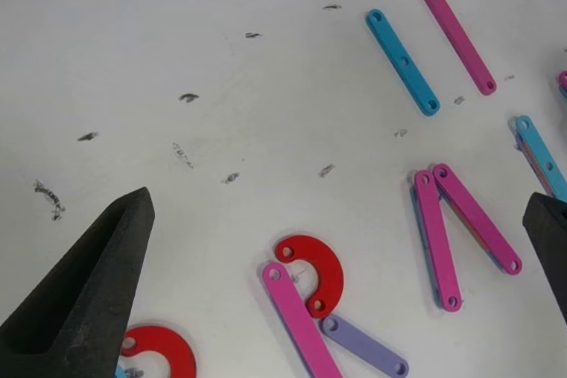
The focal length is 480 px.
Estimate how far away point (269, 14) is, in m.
0.444
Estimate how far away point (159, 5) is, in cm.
41.2
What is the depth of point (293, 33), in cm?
44.7
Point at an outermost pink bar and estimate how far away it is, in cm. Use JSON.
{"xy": [427, 191], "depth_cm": 44.1}
